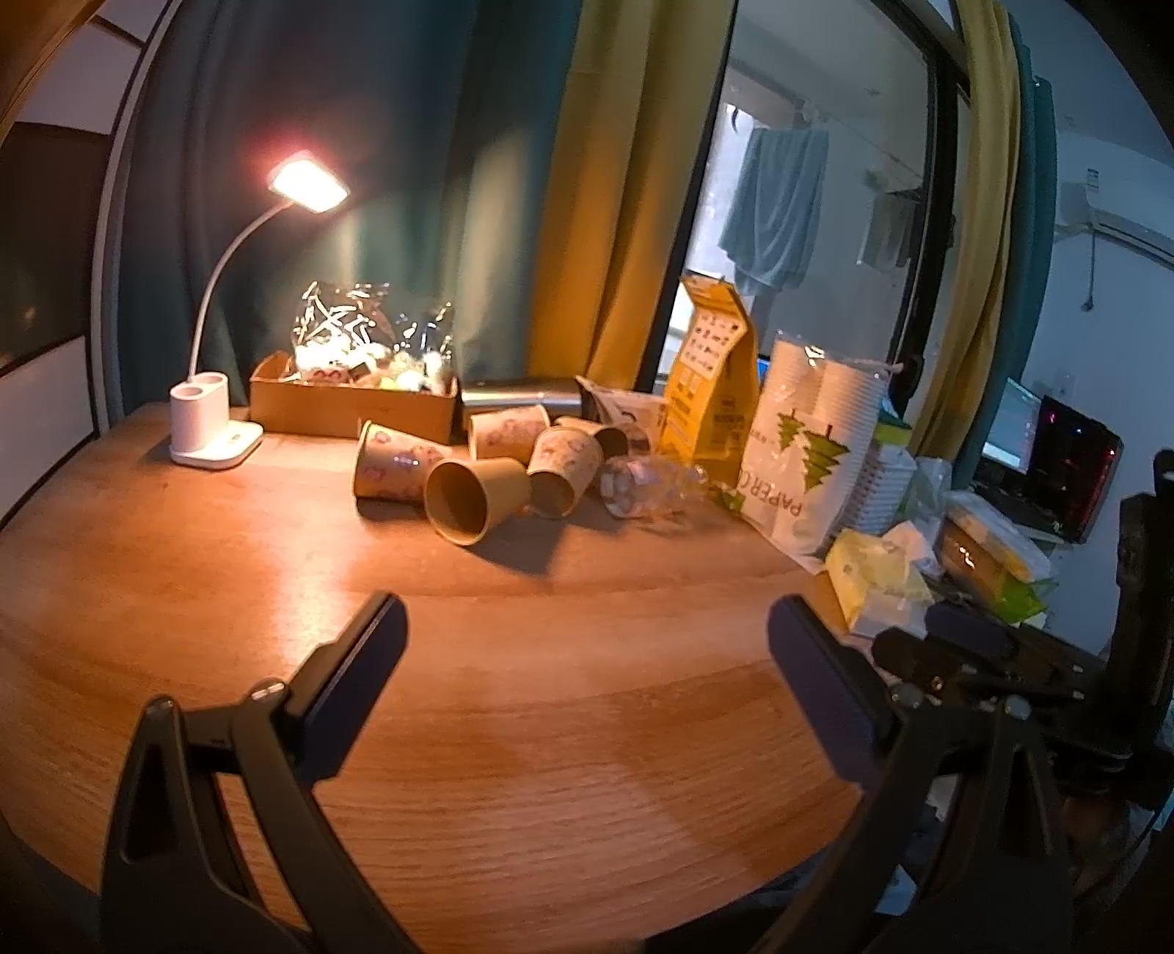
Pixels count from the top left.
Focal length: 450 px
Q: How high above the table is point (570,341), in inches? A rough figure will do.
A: ~5 inches.
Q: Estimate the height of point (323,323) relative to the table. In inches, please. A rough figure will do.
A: ~5 inches.
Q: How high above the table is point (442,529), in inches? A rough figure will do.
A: ~0 inches.
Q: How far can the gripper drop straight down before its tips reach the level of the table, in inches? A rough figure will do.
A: ~5 inches.
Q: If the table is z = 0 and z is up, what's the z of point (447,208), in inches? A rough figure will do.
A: ~11 inches.
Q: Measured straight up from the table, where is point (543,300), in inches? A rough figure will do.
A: ~7 inches.
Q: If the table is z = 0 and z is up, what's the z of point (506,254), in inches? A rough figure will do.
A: ~9 inches.
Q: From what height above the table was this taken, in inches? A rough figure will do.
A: ~9 inches.
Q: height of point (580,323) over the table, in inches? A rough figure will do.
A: ~6 inches.
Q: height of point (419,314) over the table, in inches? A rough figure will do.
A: ~5 inches.
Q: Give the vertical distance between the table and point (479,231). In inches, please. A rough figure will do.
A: ~10 inches.
